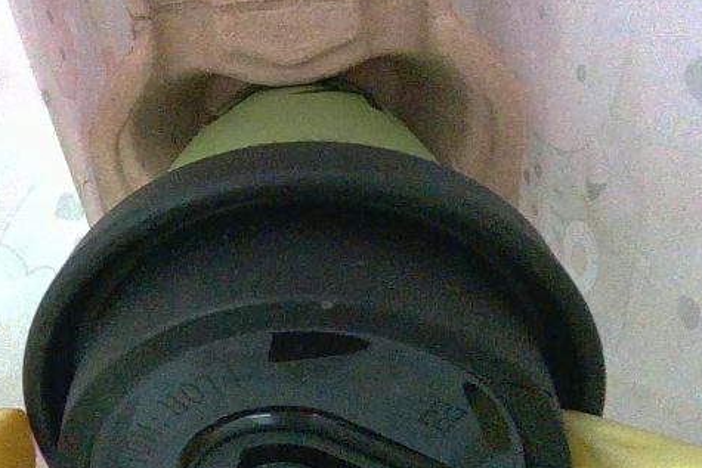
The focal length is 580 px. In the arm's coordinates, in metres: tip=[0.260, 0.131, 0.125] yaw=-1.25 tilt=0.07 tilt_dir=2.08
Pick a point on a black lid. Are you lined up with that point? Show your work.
Black lid: pixel (314, 381)
Where the gripper would land: (281, 439)
Error right in the image ≈ 0.005 m
Error up in the image ≈ 0.021 m
Image right, in the arm's axes = (cos(yaw), sin(yaw)) = (cos(-1.25), sin(-1.25)) = (0.315, -0.949)
Image up, in the arm's axes = (-sin(yaw), cos(yaw)) = (0.949, 0.315)
Move = error right × image right + error up × image up = 0.005 × (0.315, -0.949) + 0.021 × (0.949, 0.315) = (0.022, 0.002) m
New position = tip + move = (0.260, 0.131) + (0.022, 0.002) = (0.282, 0.133) m
Length of the move = √(0.022² + 0.002²) = 0.022 m
Lined up (within 0.02 m)? 0.022 ≥ 0.02, so no
